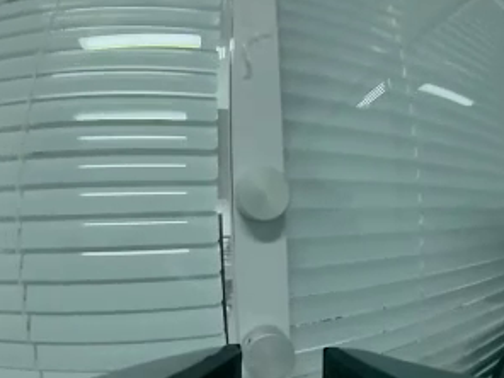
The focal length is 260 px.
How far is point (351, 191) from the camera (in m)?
0.202
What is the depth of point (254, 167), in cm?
15.6
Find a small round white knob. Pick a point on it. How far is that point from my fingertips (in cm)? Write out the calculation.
Where the fingertips would meet: pixel (298, 342), depth ≈ 11.0 cm
Small round white knob: pixel (259, 188), depth ≈ 15.0 cm
Forward = object depth - fingertip depth = 15.0 - 11.0 = 4.0 cm
Right of the fingertips ≈ -2.0 cm
Down from the fingertips ≈ -7.5 cm
Distance = sqrt(forward^2 + right^2 + down^2) = sqrt(4.0^2 + (-2.0)^2 + (-7.5)^2) = 8.7 cm
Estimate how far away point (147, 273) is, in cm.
14.5
